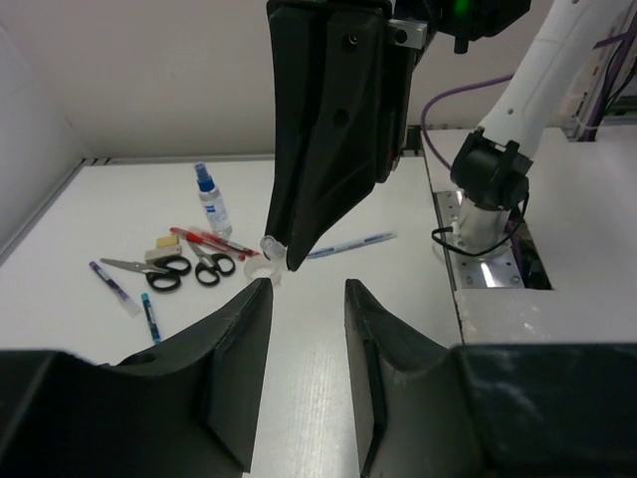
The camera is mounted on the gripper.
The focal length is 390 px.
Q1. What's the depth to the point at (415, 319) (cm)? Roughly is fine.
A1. 49

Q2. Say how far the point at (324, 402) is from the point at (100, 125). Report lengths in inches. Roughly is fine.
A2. 30

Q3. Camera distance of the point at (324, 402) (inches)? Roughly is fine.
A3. 17

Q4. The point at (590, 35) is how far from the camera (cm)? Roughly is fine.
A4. 38

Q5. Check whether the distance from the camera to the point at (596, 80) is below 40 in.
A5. Yes.

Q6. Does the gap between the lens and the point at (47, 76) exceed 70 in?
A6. No.

